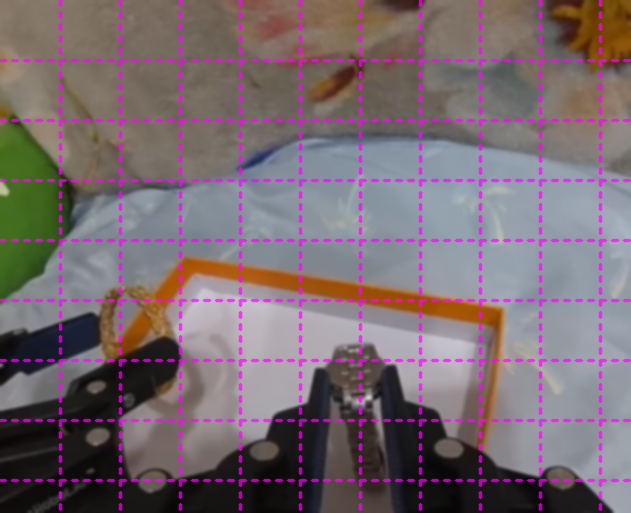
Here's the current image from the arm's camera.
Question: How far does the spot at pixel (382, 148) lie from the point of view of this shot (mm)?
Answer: Close to 270 millimeters.

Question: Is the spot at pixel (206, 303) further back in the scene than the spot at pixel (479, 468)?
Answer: yep

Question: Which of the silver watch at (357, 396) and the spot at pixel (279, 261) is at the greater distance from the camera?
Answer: The spot at pixel (279, 261) is farther.

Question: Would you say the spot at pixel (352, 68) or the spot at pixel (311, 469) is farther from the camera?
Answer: The farther one is the spot at pixel (352, 68).

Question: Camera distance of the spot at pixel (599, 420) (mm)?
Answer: Close to 122 millimeters.

